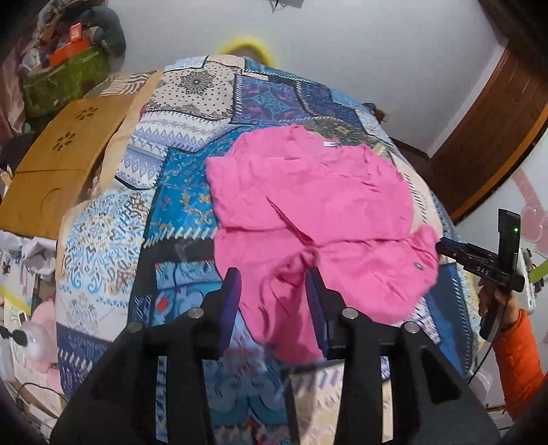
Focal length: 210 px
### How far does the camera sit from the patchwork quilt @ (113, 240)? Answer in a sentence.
It's roughly 20.6cm from the lens.

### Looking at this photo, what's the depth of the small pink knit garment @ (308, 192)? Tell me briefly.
Approximately 26.4cm.

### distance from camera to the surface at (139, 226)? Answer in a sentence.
It's roughly 23.5cm from the lens.

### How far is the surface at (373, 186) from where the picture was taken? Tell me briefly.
Around 31.2cm.

